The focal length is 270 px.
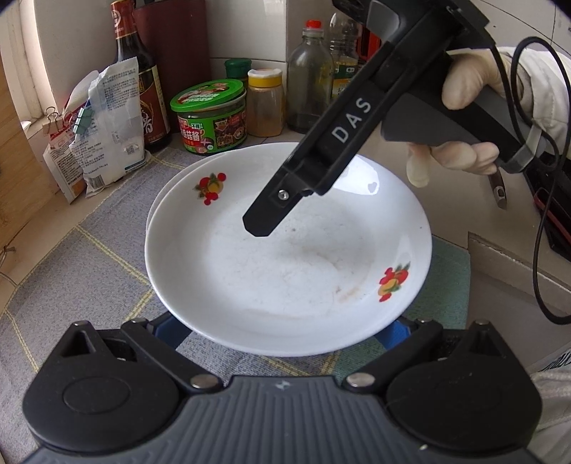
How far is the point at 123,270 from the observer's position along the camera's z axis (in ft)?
0.718

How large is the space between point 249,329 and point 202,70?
1.349 feet

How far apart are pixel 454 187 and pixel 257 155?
0.282 metres

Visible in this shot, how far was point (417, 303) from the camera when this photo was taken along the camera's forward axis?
0.202 metres

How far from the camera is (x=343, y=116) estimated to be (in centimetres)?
8.9

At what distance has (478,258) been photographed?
0.269 meters

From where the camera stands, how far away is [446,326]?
0.614ft

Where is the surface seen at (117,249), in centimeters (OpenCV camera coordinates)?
(-16.9, 0.9, 23.5)

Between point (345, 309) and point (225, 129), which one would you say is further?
point (225, 129)

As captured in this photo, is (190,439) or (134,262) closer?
(190,439)

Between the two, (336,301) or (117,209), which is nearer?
(336,301)

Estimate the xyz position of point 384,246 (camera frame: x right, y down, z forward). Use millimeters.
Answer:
(61, 4, 152)

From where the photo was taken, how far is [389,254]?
5.73 inches

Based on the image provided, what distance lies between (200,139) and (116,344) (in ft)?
0.974

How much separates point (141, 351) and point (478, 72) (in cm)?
20.6

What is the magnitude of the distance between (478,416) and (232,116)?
353mm

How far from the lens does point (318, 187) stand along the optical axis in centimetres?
9.4

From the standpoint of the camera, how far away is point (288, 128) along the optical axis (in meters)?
0.389

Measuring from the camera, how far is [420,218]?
135 mm

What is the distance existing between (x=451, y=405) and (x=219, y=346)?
166 millimetres

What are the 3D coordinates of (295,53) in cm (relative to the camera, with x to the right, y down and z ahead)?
(1.7, -25.4, 29.7)

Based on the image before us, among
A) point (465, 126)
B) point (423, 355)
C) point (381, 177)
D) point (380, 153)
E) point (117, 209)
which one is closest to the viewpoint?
point (423, 355)

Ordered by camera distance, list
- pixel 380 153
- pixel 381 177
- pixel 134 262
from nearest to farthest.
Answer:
pixel 381 177
pixel 134 262
pixel 380 153
